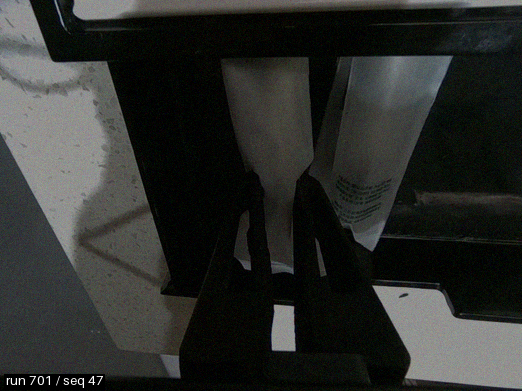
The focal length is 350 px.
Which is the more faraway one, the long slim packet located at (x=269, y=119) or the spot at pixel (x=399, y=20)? the long slim packet located at (x=269, y=119)
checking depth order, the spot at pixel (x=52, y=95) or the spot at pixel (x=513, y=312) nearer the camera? the spot at pixel (x=513, y=312)
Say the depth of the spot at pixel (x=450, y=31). 8.1 centimetres
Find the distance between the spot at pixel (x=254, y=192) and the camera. 12.4 centimetres
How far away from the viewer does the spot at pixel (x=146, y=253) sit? 23.7 centimetres
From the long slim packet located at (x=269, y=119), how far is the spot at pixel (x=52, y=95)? 12.7 centimetres
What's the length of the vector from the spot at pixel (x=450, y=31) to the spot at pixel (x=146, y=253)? 21.1 centimetres
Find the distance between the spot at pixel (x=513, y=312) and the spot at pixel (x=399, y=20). 13.1 centimetres
